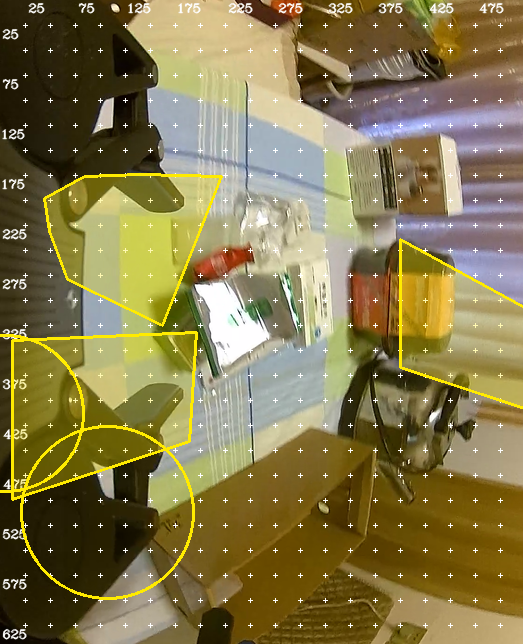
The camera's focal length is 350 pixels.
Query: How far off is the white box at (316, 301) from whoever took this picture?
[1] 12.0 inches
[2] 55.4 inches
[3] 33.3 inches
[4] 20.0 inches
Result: 4
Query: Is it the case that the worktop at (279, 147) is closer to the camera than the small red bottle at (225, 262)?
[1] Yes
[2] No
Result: 2
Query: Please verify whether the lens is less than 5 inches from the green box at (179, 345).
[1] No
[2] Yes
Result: 1
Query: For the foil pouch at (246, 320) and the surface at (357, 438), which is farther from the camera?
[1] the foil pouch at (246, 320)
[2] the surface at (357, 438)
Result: 2
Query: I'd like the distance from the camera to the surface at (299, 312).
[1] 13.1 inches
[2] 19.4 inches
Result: 2
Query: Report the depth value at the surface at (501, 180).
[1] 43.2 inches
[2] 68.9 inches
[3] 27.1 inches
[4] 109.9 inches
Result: 1
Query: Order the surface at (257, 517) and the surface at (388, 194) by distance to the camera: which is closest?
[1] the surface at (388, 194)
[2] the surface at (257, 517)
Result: 2
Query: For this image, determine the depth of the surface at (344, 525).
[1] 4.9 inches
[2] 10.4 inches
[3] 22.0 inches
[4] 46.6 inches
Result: 3
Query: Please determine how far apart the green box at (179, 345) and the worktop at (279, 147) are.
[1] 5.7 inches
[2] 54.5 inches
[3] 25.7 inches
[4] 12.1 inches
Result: 4
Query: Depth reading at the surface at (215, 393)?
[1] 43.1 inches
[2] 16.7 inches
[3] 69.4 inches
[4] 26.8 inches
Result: 2
